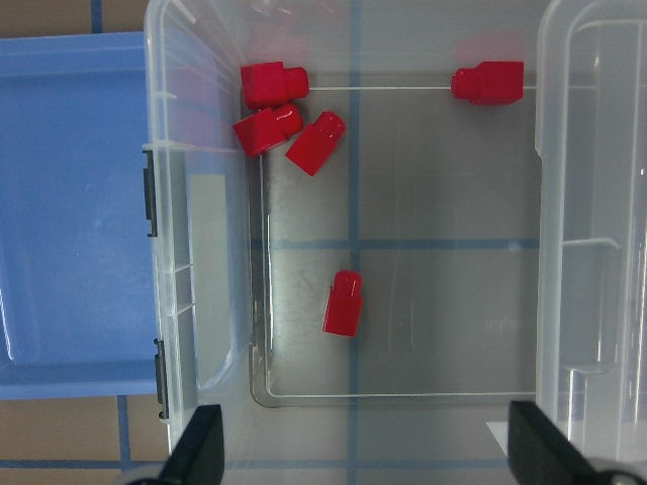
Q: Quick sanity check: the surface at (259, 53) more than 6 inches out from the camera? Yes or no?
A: Yes.
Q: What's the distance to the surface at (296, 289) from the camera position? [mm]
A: Around 464 millimetres.
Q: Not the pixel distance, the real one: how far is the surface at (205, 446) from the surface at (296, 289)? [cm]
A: Around 33.8 centimetres.
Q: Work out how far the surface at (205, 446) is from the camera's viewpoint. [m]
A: Around 0.126 metres.
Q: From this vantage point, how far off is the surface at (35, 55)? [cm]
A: Around 41.2 centimetres.
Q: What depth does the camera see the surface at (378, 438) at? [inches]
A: Around 19.2 inches.
